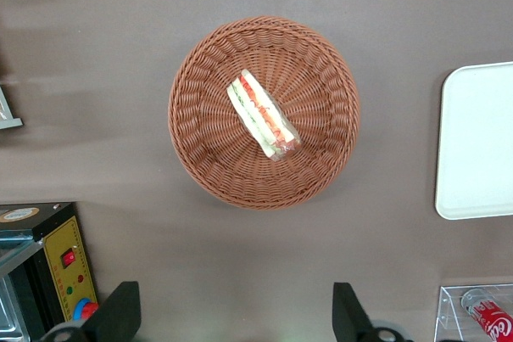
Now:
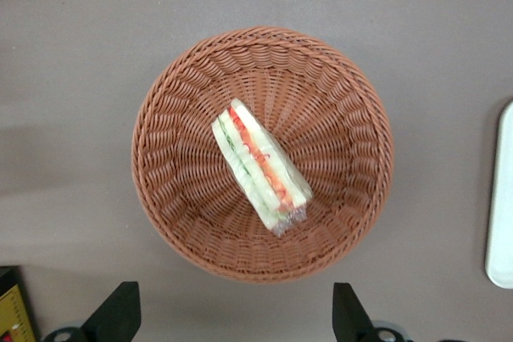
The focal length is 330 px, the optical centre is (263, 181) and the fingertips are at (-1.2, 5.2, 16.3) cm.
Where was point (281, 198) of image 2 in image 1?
[277, 135]
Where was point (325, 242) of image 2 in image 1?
[310, 179]
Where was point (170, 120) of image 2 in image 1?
[195, 86]
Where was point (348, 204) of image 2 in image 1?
[328, 151]
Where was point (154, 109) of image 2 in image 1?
[186, 76]
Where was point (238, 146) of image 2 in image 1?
[247, 102]
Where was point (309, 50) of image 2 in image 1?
[298, 33]
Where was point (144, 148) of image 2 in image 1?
[177, 105]
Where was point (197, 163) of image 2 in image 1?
[214, 119]
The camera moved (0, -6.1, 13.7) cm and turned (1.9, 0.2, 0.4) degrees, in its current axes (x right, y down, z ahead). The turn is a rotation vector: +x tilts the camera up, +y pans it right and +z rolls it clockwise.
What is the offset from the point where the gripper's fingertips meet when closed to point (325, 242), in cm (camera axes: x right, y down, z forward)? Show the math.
Match in image 1: (310, 179)
Lens distortion: small
With the camera's turn undone = (310, 179) rotated by (-1.9, -0.2, -0.4) degrees = (309, 190)
Parallax in y = 190 - 242 = -52 px
Pixels from centre = 190 - 181 = 9 px
Depth = (focal length · move down - pixels from centre · move ahead) / parallax = (330 · (-6.1) - 9 · 13.7) / (-52) = (-2013 - 123.3) / (-52) = -2136.3 / (-52) = 41.1 cm
Right of the camera = (x - centre x) · depth / focal length = (325 - 263) · 41.1 / 330 = 7.7 cm
Down from the camera = (y - centre y) · depth / focal length = (242 - 181) · 41.1 / 330 = 7.6 cm
From the fingertips = (right, down, depth) - fingertips = (7.7, 7.6, 41.1) - (-1.2, 5.2, 16.3) = (8.9, 2.4, 24.8) cm
Would closing now pinch that exact spot? no
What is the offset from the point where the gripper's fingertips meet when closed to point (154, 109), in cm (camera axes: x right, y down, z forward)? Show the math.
Match in image 1: (186, 76)
Lens distortion: small
With the camera's turn undone = (186, 76) rotated by (-1.9, -0.2, -0.4) degrees = (185, 88)
Parallax in x = 185 - 154 = 31 px
Pixels from centre = 185 - 263 = -78 px
Depth = (focal length · move right - pixels from centre · move ahead) / parallax = (330 · 0 - (-78) · 13.7) / 31 = (0 - (-1068.6)) / 31 = 1068.6 / 31 = 34.5 cm
Right of the camera = (x - centre x) · depth / focal length = (154 - 263) · 34.5 / 330 = -11.4 cm
Down from the camera = (y - centre y) · depth / focal length = (109 - 181) · 34.5 / 330 = -7.5 cm
From the fingertips = (right, down, depth) - fingertips = (-11.4, -7.5, 34.5) - (-1.2, 5.2, 16.3) = (-10.2, -12.7, 18.2) cm
Would closing now pinch that exact spot? no
